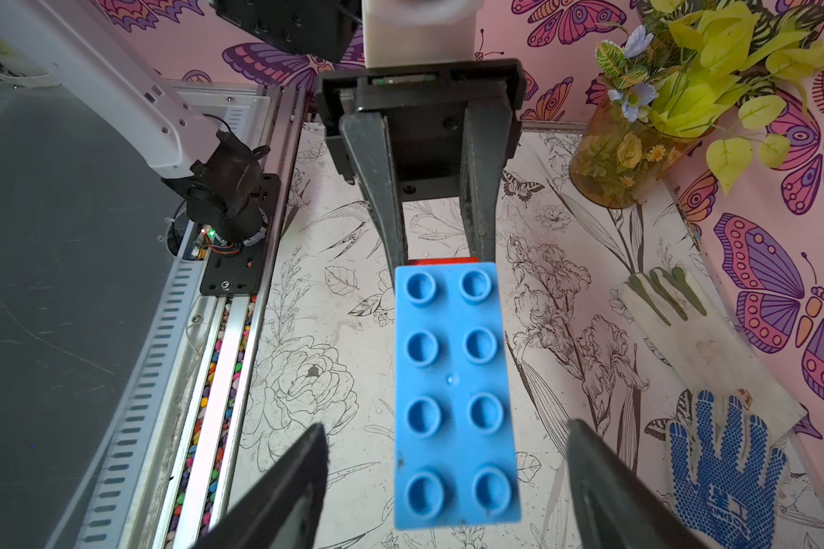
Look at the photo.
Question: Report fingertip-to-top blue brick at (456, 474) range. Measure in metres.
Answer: 0.018 meters.

